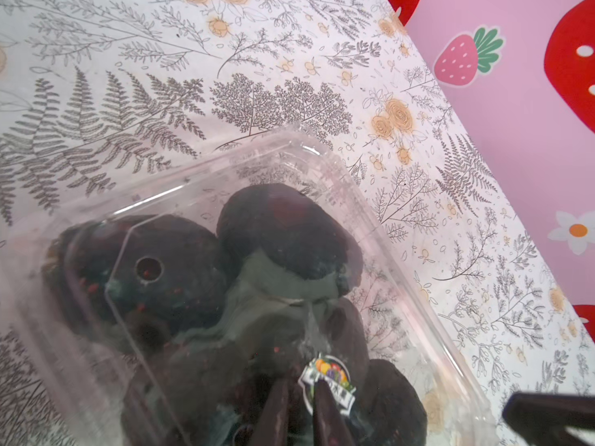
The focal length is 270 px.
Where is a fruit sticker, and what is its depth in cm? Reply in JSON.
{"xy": [468, 55], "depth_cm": 38.5}
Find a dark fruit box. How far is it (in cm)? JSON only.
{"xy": [135, 280], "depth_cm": 9.9}
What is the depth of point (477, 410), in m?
0.238
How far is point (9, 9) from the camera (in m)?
0.174
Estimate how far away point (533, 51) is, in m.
0.333
